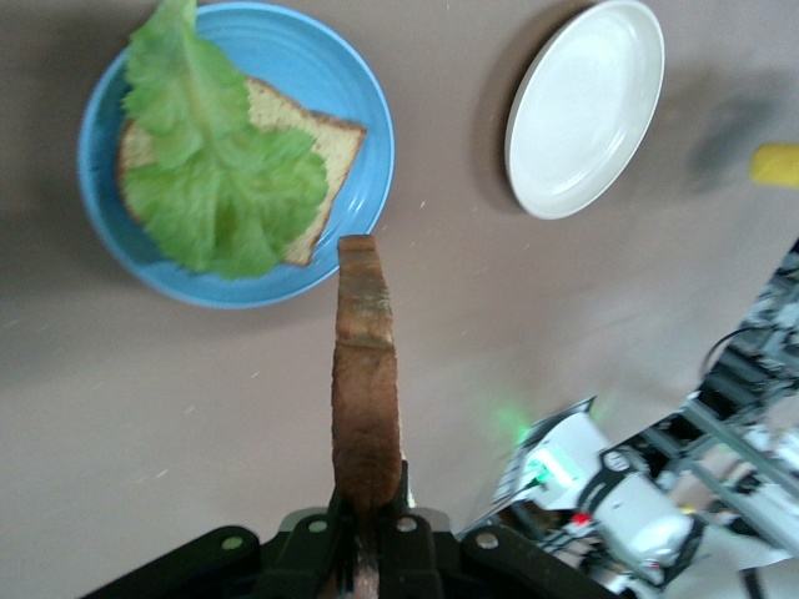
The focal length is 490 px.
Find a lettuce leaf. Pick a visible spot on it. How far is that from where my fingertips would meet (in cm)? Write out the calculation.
Where the fingertips would meet: pixel (373, 487), depth: about 16.4 cm
Lettuce leaf: pixel (229, 192), depth: about 29.1 cm
Forward = object depth - fingertip depth = 29.1 - 16.4 = 12.7 cm
Right of the fingertips: about -9.5 cm
Down from the fingertips: about -13.0 cm
Total distance = sqrt(forward^2 + right^2 + down^2) = sqrt(12.7^2 + (-9.5)^2 + (-13.0)^2) = 20.5 cm
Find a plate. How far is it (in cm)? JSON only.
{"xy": [276, 44], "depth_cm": 30.3}
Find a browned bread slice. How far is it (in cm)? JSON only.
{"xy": [272, 111], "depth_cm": 28.8}
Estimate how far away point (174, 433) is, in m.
0.432
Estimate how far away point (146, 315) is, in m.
0.361
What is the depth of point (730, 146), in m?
0.669
